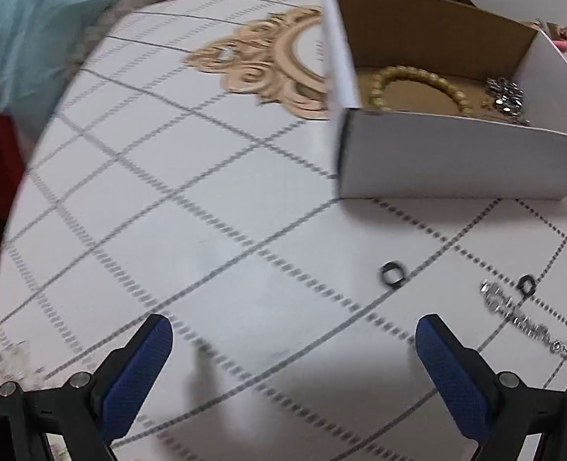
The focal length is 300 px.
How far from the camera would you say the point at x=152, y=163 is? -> 183 mm
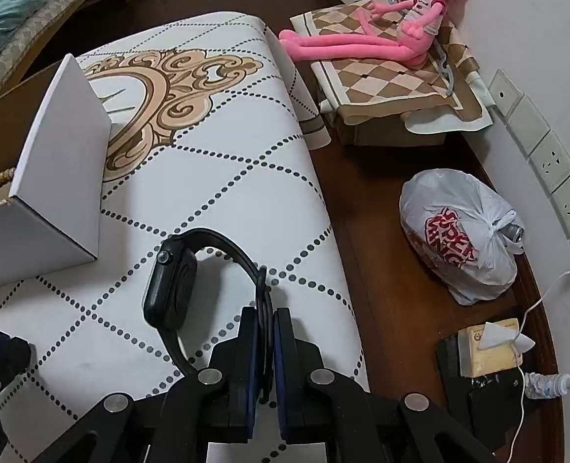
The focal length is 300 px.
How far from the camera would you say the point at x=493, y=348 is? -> 429 mm
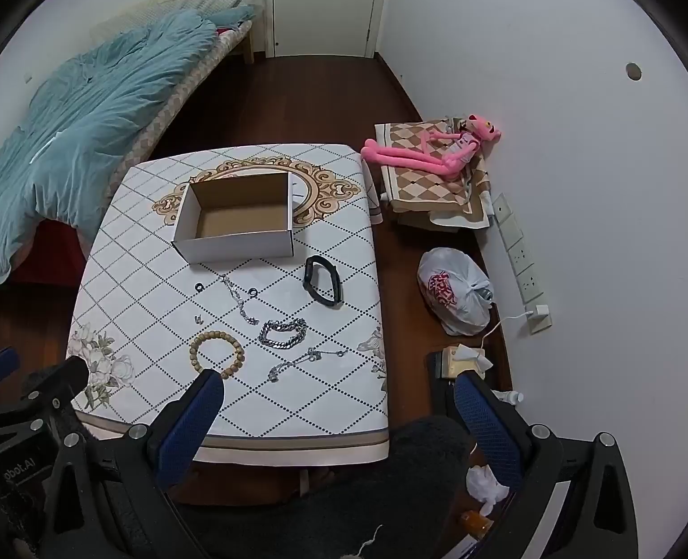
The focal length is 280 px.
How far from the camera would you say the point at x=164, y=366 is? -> 333 mm
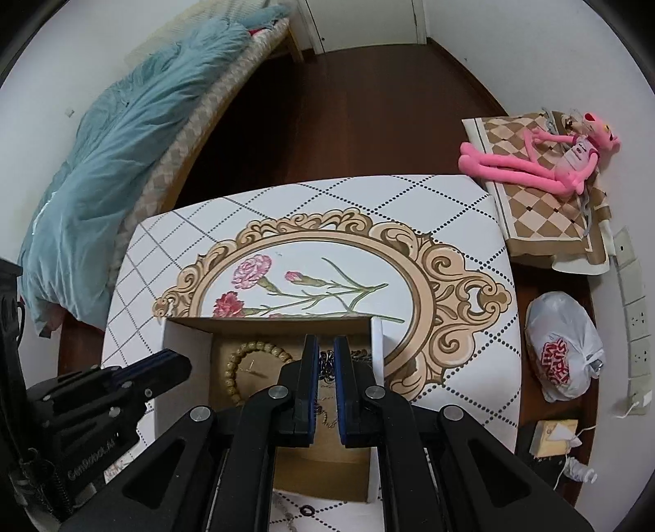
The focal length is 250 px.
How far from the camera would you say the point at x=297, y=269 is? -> 254 mm
